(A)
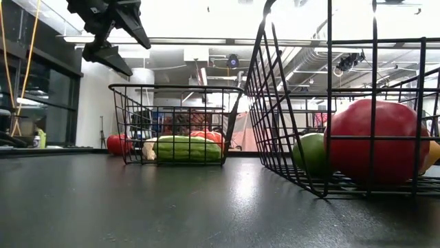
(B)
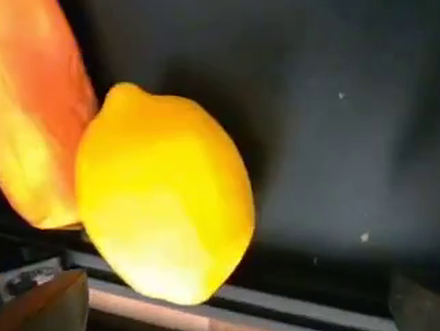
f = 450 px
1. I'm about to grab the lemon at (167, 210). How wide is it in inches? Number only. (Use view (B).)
2.2
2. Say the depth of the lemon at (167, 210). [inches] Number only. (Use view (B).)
4.9
